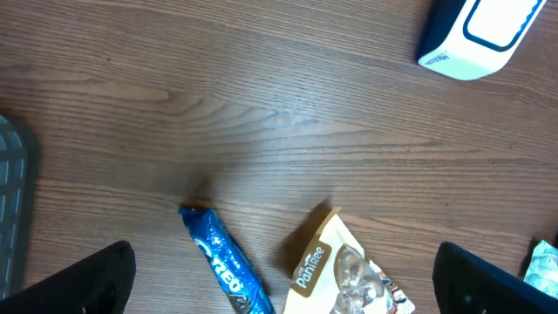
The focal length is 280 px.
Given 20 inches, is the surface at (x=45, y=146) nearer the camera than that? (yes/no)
yes
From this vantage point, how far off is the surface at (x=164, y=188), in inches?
13.7
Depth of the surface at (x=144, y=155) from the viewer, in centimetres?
33.9
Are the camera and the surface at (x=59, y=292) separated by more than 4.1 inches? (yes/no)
no
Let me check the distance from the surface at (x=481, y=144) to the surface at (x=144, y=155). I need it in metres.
0.470
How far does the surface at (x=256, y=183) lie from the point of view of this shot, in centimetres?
36.7
